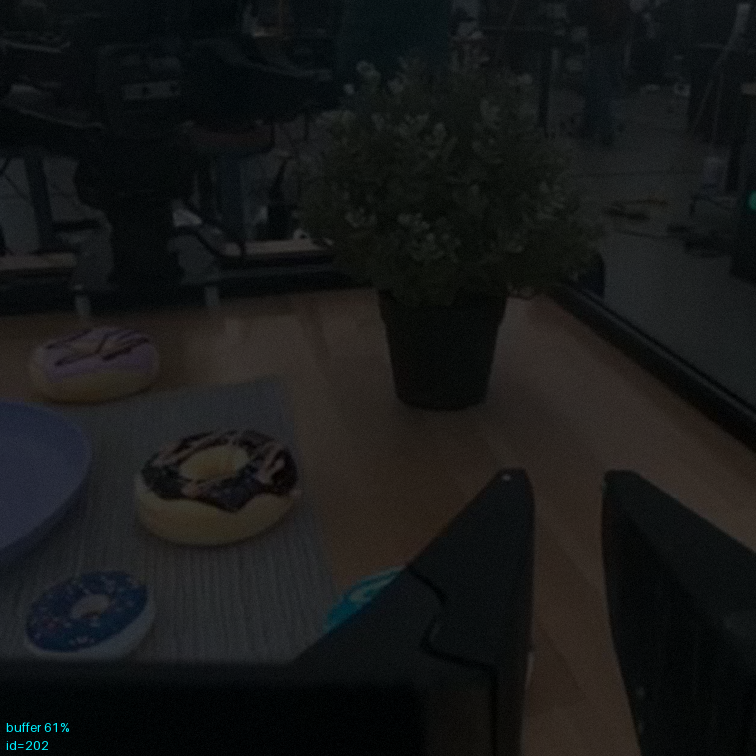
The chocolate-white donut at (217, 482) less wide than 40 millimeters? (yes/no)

No

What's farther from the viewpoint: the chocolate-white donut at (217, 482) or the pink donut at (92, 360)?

The pink donut

